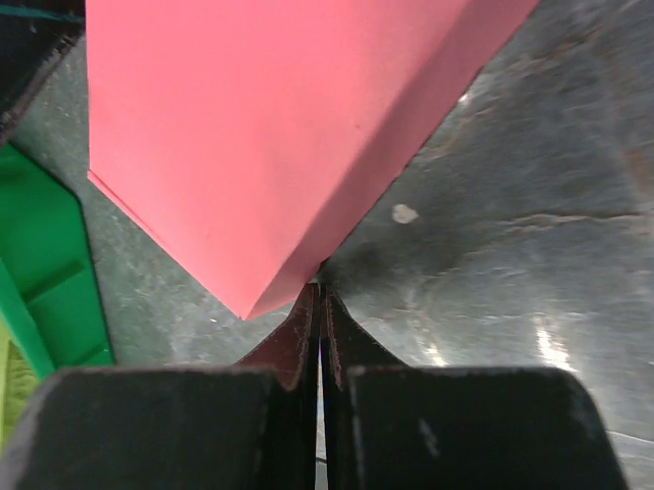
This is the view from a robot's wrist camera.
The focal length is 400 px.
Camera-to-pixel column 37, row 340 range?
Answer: approx. 25.1 centimeters
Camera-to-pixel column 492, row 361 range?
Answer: approx. 12.5 centimeters
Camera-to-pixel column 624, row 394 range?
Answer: approx. 10.6 centimeters
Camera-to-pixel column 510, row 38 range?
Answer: approx. 7.7 centimeters
